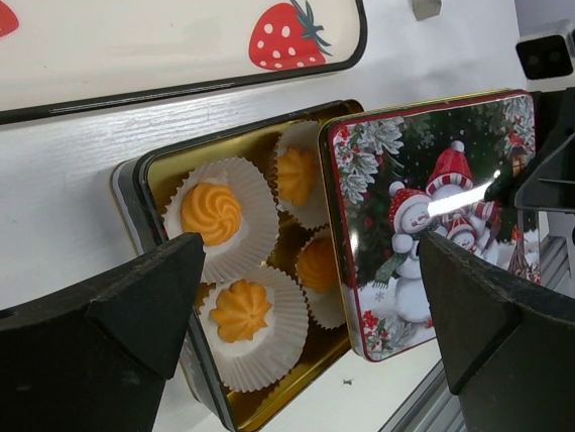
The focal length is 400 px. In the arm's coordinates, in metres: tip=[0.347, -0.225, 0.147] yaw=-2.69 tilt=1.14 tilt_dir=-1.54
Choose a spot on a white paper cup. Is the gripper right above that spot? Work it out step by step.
White paper cup: pixel (245, 250)
Spot straight below the gripper: (174, 236)
Gap right in the image ≈ 0.041 m
Gap up in the image ≈ -0.010 m
Image right, in the arm's axes = (cos(yaw), sin(yaw)) = (cos(-2.69), sin(-2.69)) = (-0.900, -0.436)
Image up, in the arm's axes = (-sin(yaw), cos(yaw)) = (0.436, -0.900)
Move = gap right × image right + gap up × image up = 0.041 × (-0.900, -0.436) + (-0.010) × (0.436, -0.900) = (-0.041, -0.009) m
Goal = tip + move = (0.347, -0.225) + (-0.041, -0.009) = (0.306, -0.234) m
Length of the move = √((-0.041)² + (-0.009)²) = 0.042 m
Lined up (within 0.02 m)? 0.042 ≥ 0.02, so no
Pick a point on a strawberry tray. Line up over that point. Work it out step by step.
Strawberry tray: pixel (106, 27)
Spot straight below the gripper: (174, 236)
Gap right in the image ≈ -0.046 m
Gap up in the image ≈ 0.120 m
Image right, in the arm's axes = (cos(yaw), sin(yaw)) = (cos(-2.69), sin(-2.69)) = (-0.900, -0.436)
Image up, in the arm's axes = (-sin(yaw), cos(yaw)) = (0.436, -0.900)
Move = gap right × image right + gap up × image up = -0.046 × (-0.900, -0.436) + 0.120 × (0.436, -0.900) = (0.094, -0.088) m
Goal = tip + move = (0.347, -0.225) + (0.094, -0.088) = (0.441, -0.313) m
Length of the move = √(0.094² + (-0.088)²) = 0.129 m
Lined up already (within 0.02 m)? 0.129 ≥ 0.02, so no
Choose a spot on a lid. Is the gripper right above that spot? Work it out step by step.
Lid: pixel (409, 170)
Spot straight below the gripper: (174, 236)
Gap right in the image ≈ 0.114 m
Gap up in the image ≈ 0.041 m
Image right, in the arm's axes = (cos(yaw), sin(yaw)) = (cos(-2.69), sin(-2.69)) = (-0.900, -0.436)
Image up, in the arm's axes = (-sin(yaw), cos(yaw)) = (0.436, -0.900)
Move = gap right × image right + gap up × image up = 0.114 × (-0.900, -0.436) + 0.041 × (0.436, -0.900) = (-0.085, -0.087) m
Goal = tip + move = (0.347, -0.225) + (-0.085, -0.087) = (0.262, -0.312) m
Length of the move = √((-0.085)² + (-0.087)²) = 0.122 m
Lined up (within 0.02 m)? 0.122 ≥ 0.02, so no
